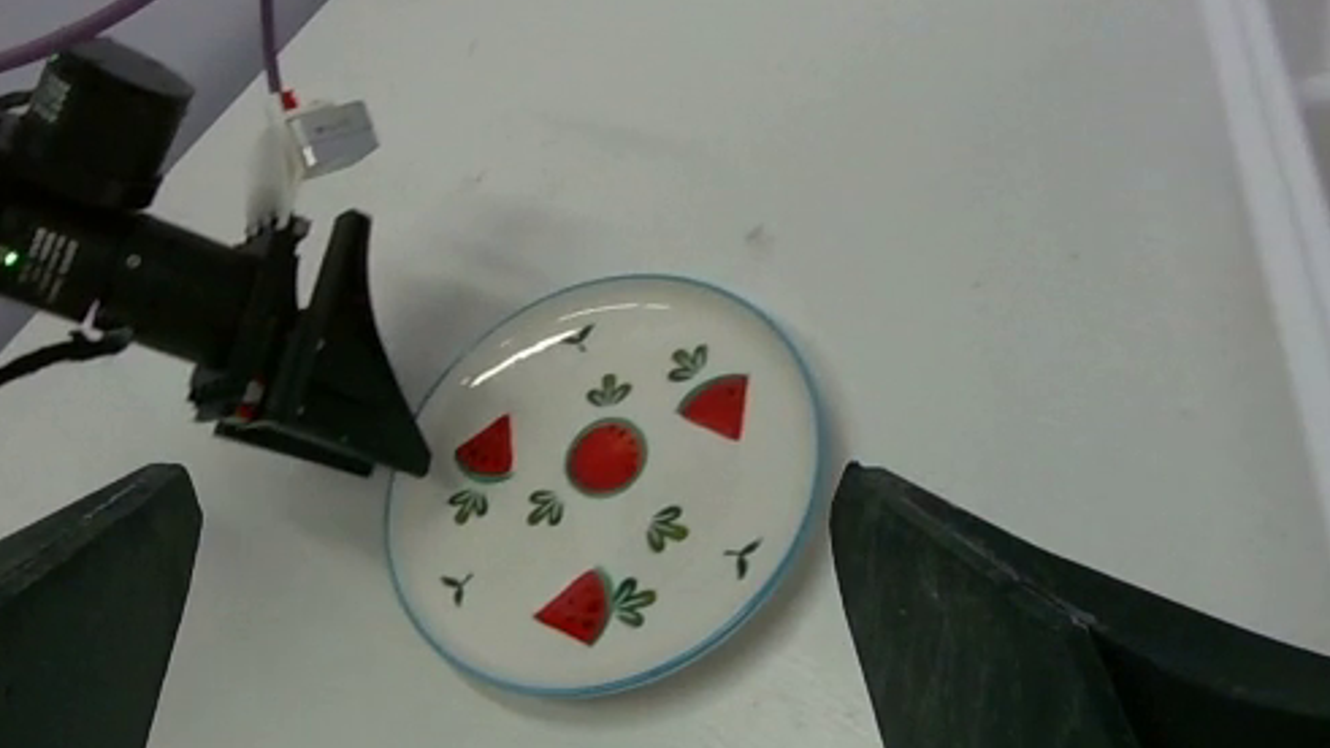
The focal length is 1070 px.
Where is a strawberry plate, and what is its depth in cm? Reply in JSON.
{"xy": [621, 491], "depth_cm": 46.7}
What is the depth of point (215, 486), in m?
0.588
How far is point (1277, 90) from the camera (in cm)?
28.3
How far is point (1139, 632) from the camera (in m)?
0.083
